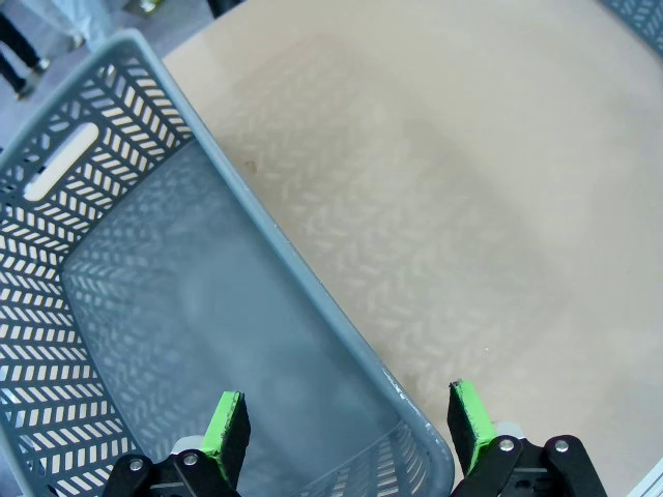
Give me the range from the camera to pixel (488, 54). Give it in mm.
Pixel (488, 54) sits about 276 mm away.
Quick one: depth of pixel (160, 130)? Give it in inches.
10.7 in or so.
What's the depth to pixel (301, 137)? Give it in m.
Pixel (301, 137) sits about 0.288 m away.
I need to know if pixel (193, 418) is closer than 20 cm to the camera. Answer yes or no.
no
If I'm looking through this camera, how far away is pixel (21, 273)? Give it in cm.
About 24.7 cm.
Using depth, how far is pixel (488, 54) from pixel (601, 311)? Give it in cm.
Looks like 22.9 cm.
